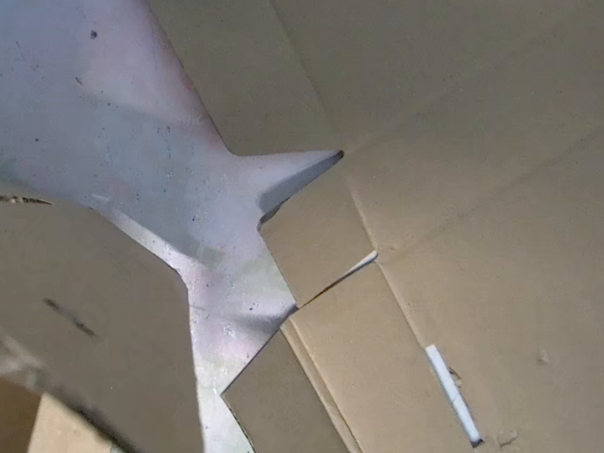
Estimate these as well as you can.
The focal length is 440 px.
Operator: Which is the far one, the spot at pixel <550, 438> or the spot at pixel <422, 5>?
Options: the spot at pixel <550, 438> | the spot at pixel <422, 5>
Robot: the spot at pixel <550, 438>
Operator: the camera and the spot at pixel <568, 219> more than 16 cm apart?
Options: Yes | No
Robot: Yes
Operator: Identify whichever of the spot at pixel <506, 242> and the spot at pixel <315, 239> lies farther from the camera.
Options: the spot at pixel <506, 242> | the spot at pixel <315, 239>
Robot: the spot at pixel <506, 242>
Operator: What's the range from the camera to the spot at pixel <465, 355>?
Options: 12.1 cm | 5.9 cm | 25.0 cm | 51.5 cm
Robot: 25.0 cm
